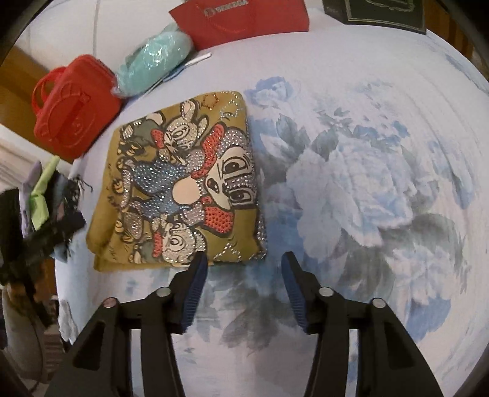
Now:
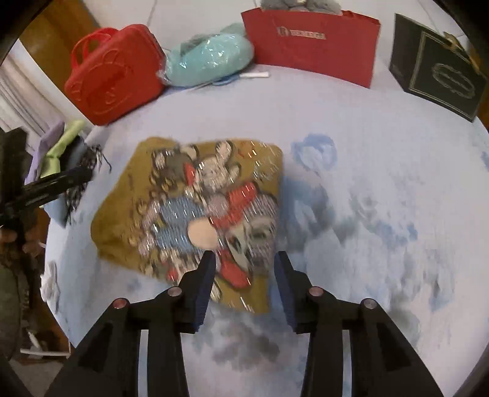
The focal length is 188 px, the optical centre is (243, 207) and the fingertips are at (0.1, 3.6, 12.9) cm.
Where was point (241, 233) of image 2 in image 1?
[216, 171]
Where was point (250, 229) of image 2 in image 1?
[222, 163]
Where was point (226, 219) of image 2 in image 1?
[203, 167]
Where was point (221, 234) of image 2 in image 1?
[200, 182]
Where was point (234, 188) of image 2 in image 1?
[205, 136]
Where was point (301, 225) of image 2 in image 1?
[275, 156]
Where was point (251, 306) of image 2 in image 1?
[238, 248]
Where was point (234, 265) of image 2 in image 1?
[217, 209]
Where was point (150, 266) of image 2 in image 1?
[136, 252]
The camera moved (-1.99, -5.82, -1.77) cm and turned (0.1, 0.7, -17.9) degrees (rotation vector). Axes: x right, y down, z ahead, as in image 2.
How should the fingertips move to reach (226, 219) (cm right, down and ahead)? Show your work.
In image 1: (203, 167)
Lens distortion: small
Corrected for the turn = (203, 167) rotated by (-0.1, -0.7, 17.9) degrees = (215, 157)
Shift in y = 157 − 219 = -62 px
Pixels from centre = 157 − 207 = -50 px
Depth = (focal length × move down − pixels from centre × move ahead) / shift = (188 × (-5.82) − (-50) × (-1.77)) / (-62) = (-1094.16 − 88.5) / (-62) = -1182.66 / (-62) = 19.1 cm
Right of the camera = (x − centre x) × depth / focal length = (226 − 243) × 19.1 / 188 = -1.7 cm
Down from the camera = (y − centre y) × depth / focal length = (219 − 207) × 19.1 / 188 = 1.2 cm
From the fingertips = (right, down, depth) − fingertips = (-1.7, 1.2, 19.1) − (0.1, 3.6, 12.9) = (-1.8, -2.4, 6.2) cm
Between the fingers? no
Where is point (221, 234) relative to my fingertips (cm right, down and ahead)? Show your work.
In image 1: (200, 182)
Lens distortion: small
Corrected for the turn = (200, 182) rotated by (-0.1, -0.7, 17.9) degrees = (207, 170)
Shift in y = 170 − 234 = -64 px
Pixels from centre = 170 − 207 = -37 px
Depth = (focal length × move down − pixels from centre × move ahead) / shift = (188 × (-5.82) − (-37) × (-1.77)) / (-64) = (-1094.16 − 65.49) / (-64) = -1159.65 / (-64) = 18.1 cm
Right of the camera = (x − centre x) × depth / focal length = (221 − 243) × 18.1 / 188 = -2.1 cm
Down from the camera = (y − centre y) × depth / focal length = (234 − 207) × 18.1 / 188 = 2.6 cm
From the fingertips = (right, down, depth) − fingertips = (-2.1, 2.6, 18.1) − (0.1, 3.6, 12.9) = (-2.2, -1.0, 5.2) cm
Between the fingers? no
